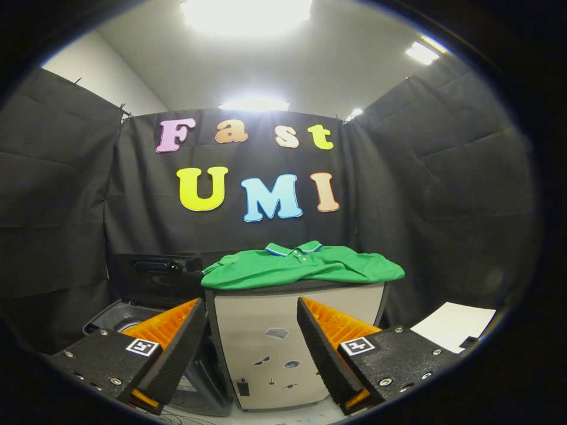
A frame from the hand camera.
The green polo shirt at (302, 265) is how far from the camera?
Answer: roughly 42.1 cm
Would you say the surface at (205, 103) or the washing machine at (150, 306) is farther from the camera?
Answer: the surface at (205, 103)
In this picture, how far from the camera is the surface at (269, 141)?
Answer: roughly 127.8 cm
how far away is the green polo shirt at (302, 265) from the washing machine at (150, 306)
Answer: roughly 55.7 cm
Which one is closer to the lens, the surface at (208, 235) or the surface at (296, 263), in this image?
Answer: the surface at (296, 263)
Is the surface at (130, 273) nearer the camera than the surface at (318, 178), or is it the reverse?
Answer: the surface at (130, 273)
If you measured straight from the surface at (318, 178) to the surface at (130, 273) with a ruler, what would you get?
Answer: roughly 120.7 cm
